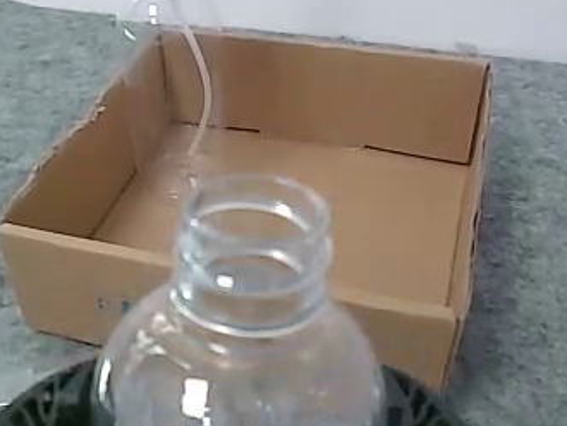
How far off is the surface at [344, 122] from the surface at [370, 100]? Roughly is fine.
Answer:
0.02 meters
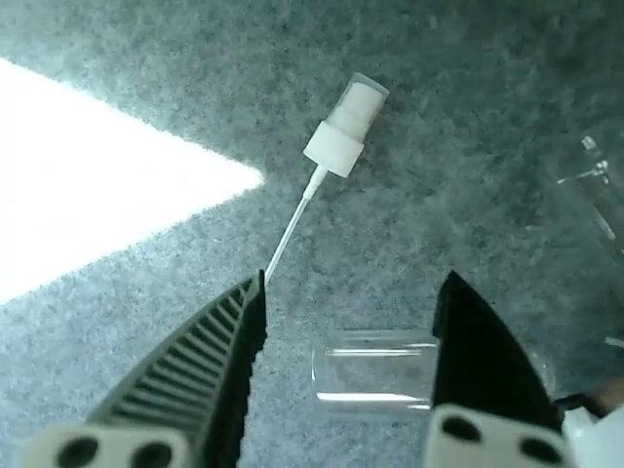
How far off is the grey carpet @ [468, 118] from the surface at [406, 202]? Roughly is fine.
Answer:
0.04 meters
